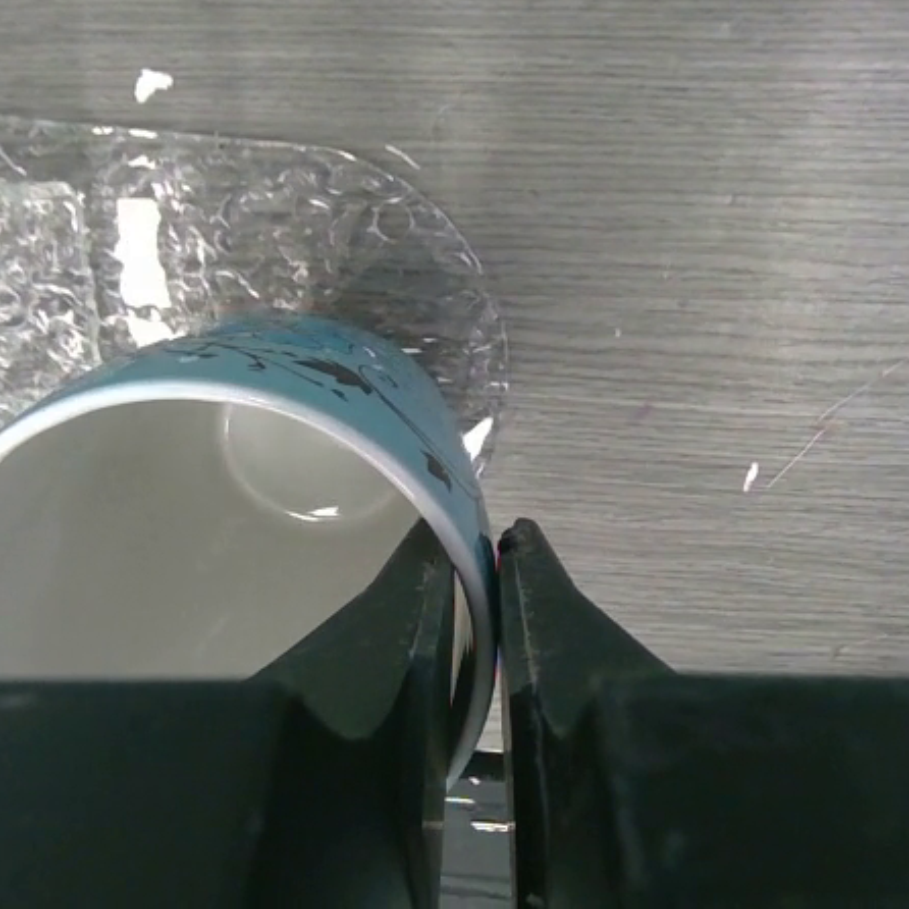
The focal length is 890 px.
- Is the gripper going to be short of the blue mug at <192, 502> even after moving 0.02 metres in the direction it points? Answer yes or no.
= yes
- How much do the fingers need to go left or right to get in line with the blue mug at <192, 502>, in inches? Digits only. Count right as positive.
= -2.5
